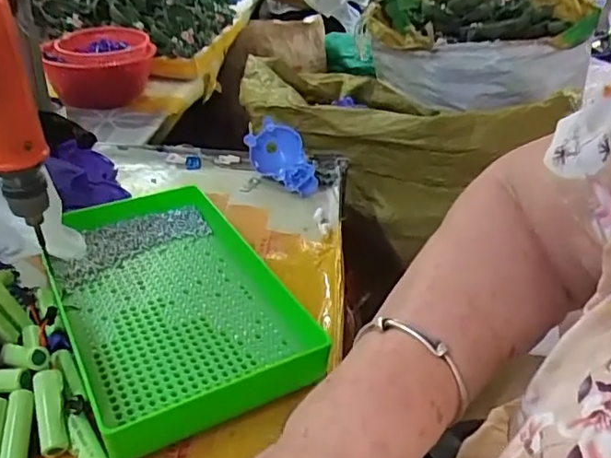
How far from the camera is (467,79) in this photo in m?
0.87

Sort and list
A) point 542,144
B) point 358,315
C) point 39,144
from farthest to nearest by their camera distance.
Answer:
point 358,315, point 542,144, point 39,144

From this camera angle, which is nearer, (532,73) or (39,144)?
(39,144)

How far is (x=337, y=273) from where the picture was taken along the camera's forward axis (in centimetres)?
46.2

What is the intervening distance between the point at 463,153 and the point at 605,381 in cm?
47.8

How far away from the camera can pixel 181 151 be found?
2.114 ft

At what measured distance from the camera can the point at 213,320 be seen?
410 millimetres

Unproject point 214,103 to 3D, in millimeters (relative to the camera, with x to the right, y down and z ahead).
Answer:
(-230, -316, 1401)

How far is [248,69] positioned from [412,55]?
0.981 ft

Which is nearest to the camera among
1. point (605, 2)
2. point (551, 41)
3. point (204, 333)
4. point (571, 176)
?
point (571, 176)

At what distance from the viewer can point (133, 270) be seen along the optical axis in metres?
0.46

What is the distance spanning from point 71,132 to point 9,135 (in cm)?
34.9

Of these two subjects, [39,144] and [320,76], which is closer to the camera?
[39,144]

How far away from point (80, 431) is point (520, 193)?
0.954ft

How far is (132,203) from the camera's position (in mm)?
503

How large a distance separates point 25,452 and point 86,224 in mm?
218

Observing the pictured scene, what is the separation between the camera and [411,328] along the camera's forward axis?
10.98 inches

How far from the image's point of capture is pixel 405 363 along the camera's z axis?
26.1 cm

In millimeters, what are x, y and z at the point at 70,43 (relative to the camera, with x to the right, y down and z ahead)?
(-358, -282, 845)

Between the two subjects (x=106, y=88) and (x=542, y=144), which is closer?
(x=542, y=144)

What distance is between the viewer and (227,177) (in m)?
0.63

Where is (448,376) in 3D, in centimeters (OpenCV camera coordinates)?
(6.8, 7.0, 26.5)

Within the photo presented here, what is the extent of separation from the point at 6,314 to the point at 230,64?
1.16m
